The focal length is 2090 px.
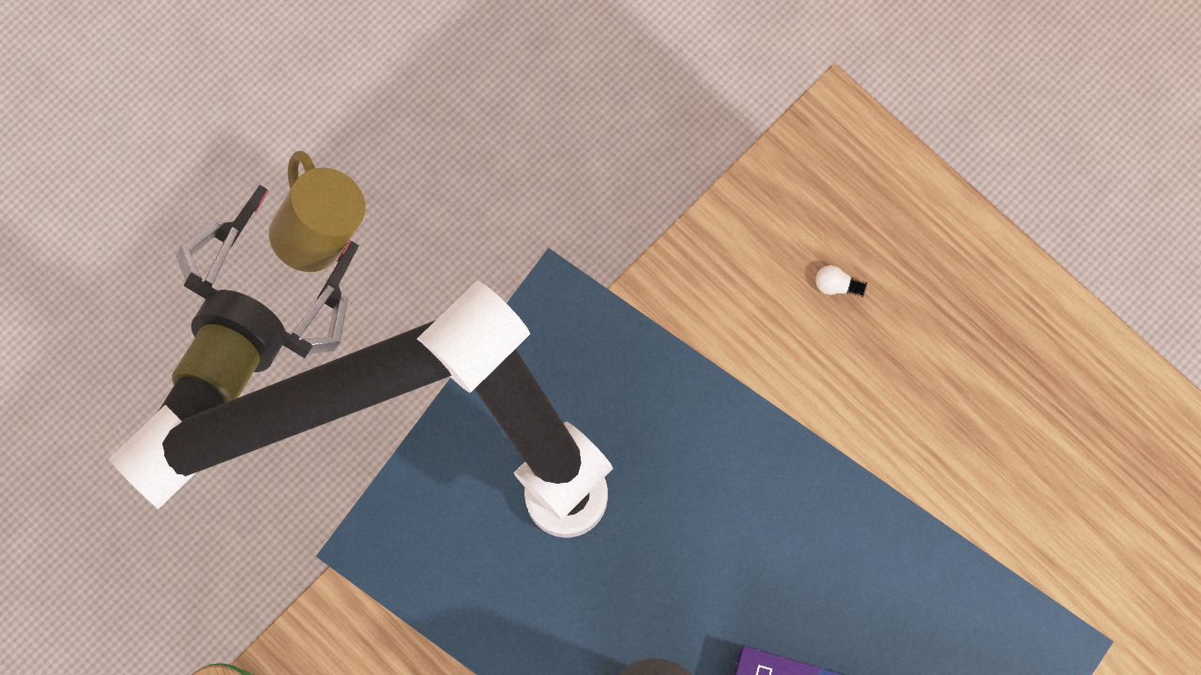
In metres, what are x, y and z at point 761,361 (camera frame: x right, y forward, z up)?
(0.159, 2.069, -0.024)

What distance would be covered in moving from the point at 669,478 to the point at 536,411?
334 mm

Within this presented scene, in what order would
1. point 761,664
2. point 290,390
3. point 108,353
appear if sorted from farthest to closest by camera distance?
1. point 108,353
2. point 761,664
3. point 290,390

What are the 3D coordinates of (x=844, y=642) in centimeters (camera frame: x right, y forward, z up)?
(23.4, 200.5, -29.3)

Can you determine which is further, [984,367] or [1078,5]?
[1078,5]

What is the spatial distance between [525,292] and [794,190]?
28.9cm

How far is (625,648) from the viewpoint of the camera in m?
2.005

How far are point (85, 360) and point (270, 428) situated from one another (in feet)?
3.614

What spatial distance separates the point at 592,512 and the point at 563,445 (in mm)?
204

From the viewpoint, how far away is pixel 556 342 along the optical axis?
2.073 meters

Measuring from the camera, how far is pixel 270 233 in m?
1.949

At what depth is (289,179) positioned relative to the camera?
1968mm

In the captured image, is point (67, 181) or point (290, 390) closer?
point (290, 390)

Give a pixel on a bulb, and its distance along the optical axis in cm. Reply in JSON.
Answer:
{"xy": [838, 282], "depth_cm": 206.0}

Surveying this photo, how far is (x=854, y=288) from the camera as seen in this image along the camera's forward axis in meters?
2.065

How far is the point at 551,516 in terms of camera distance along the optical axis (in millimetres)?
1999

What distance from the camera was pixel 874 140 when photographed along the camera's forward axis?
2.121 m

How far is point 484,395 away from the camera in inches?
66.78
